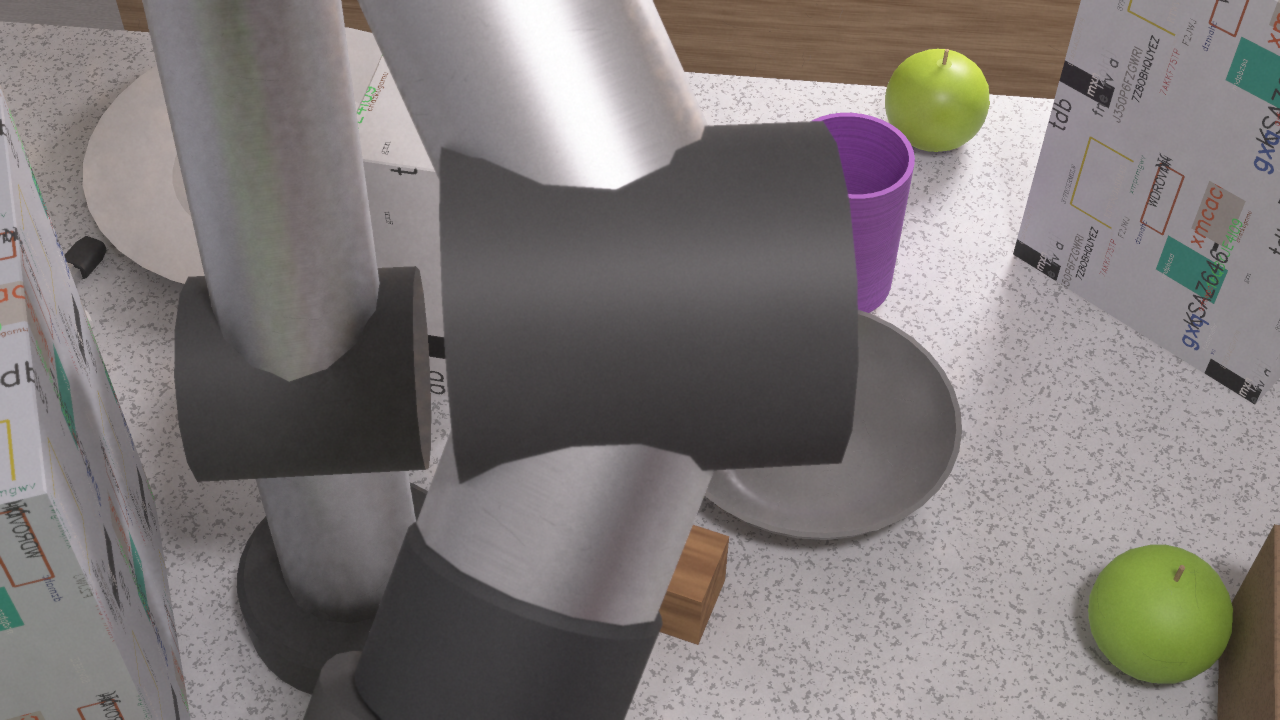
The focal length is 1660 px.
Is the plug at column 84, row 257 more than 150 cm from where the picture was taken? no
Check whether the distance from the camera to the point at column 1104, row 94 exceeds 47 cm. yes
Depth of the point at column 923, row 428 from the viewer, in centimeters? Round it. That's 86 cm.
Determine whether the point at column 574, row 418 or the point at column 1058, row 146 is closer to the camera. The point at column 574, row 418 is closest.
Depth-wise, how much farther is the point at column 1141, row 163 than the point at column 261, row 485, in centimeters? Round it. Around 15 cm deeper.
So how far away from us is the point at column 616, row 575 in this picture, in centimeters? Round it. The depth is 38 cm.
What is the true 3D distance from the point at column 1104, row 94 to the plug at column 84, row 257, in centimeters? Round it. 56 cm
